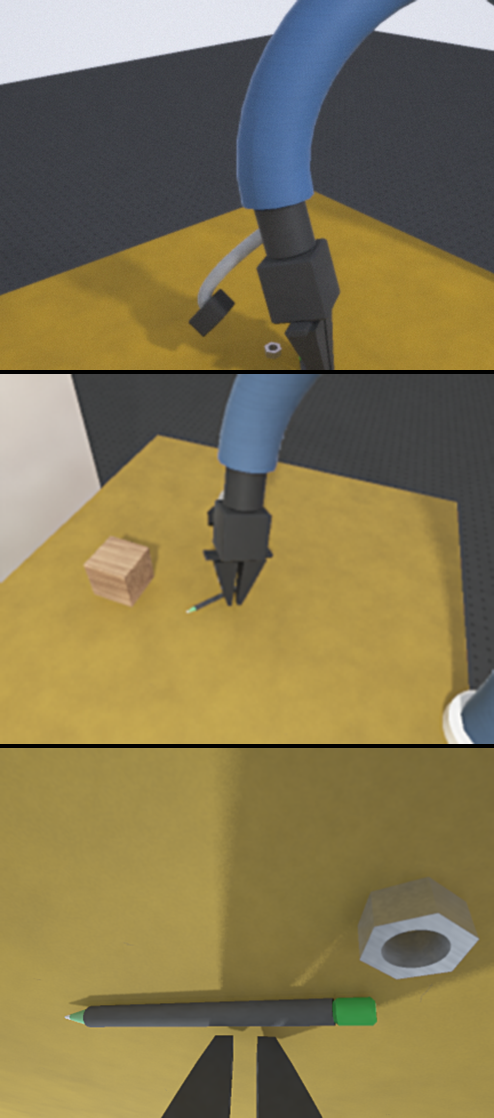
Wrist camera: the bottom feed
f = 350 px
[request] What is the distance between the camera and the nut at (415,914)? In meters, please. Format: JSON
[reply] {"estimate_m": 0.053}
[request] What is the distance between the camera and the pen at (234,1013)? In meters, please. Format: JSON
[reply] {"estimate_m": 0.096}
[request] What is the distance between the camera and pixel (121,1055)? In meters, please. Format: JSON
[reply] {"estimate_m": 0.159}
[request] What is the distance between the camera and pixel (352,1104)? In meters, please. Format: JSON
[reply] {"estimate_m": 0.162}
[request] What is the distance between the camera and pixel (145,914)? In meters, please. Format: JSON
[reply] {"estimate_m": 0.076}
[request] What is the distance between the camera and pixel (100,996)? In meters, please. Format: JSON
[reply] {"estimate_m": 0.113}
